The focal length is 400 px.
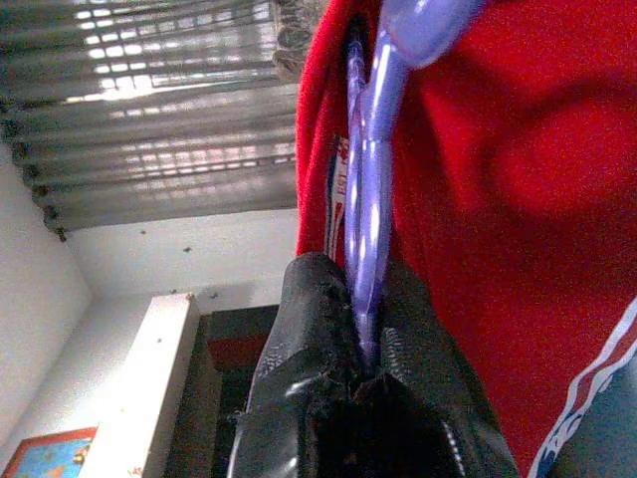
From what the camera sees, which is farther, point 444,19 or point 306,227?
point 306,227

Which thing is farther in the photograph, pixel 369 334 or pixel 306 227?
pixel 306 227

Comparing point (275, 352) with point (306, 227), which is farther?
point (306, 227)

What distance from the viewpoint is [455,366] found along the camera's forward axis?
63 millimetres

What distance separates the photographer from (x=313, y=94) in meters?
0.10

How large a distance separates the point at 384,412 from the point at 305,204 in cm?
5.8

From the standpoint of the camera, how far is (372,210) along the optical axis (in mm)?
66

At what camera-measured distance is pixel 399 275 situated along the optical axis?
79mm

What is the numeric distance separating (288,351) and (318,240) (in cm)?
4.6

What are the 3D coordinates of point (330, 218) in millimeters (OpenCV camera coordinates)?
(3, -4, 104)

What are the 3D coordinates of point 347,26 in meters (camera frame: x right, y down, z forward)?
(0.006, -0.046, 0.089)

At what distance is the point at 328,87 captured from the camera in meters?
0.10

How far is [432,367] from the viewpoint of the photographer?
0.06 m

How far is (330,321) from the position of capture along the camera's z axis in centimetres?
6.6

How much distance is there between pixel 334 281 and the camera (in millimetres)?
73

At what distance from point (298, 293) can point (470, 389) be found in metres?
0.03

